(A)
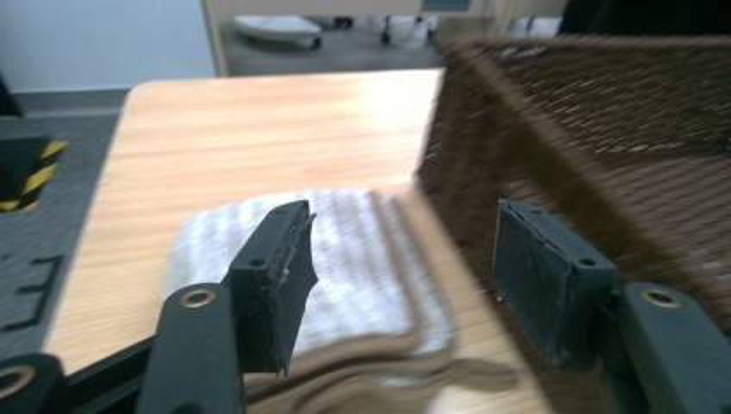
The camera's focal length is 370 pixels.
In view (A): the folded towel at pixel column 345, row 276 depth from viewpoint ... 208 mm
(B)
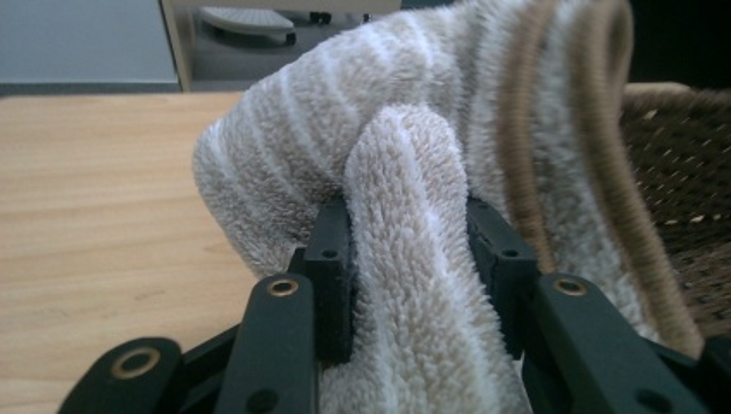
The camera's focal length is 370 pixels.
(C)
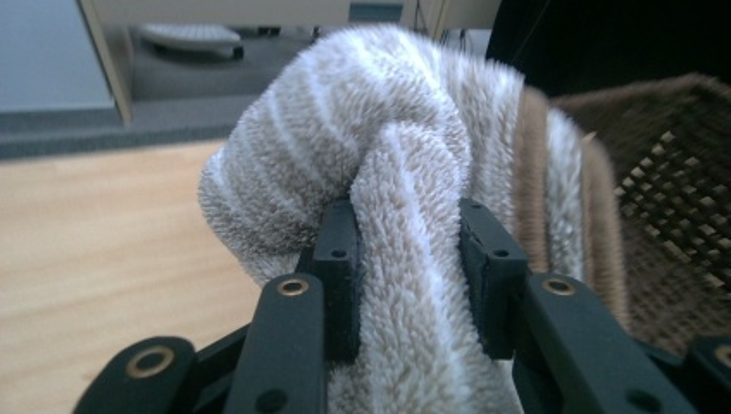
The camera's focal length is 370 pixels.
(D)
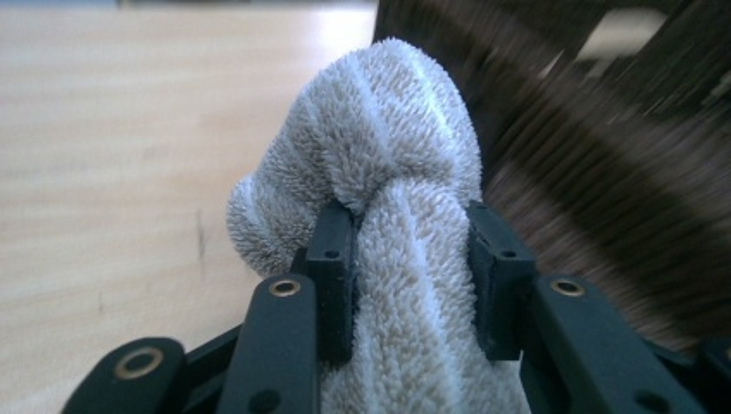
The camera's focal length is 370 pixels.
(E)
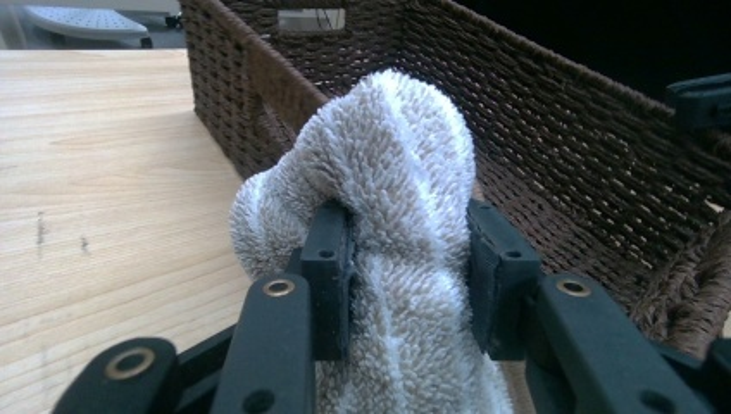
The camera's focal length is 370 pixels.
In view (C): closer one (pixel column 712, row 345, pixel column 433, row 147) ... pixel column 712, row 345
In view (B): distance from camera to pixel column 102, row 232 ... 218 mm
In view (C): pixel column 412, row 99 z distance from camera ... 92 mm
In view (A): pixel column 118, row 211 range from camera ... 273 mm
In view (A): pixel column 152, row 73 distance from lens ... 1340 mm
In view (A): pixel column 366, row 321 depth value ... 180 mm
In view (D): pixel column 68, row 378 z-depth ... 142 mm
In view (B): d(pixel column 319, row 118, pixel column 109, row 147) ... 244 mm
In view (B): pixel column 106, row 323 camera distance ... 182 mm
